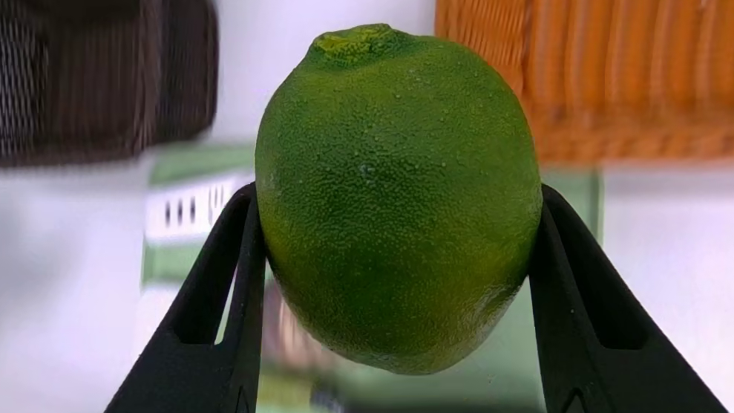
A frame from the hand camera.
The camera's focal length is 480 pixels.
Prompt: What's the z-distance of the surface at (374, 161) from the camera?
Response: 9.0 centimetres.

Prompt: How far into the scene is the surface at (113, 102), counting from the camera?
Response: 47.3 centimetres.

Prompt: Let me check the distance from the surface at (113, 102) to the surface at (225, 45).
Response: 13.8 centimetres.

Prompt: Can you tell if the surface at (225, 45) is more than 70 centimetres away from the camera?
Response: No.

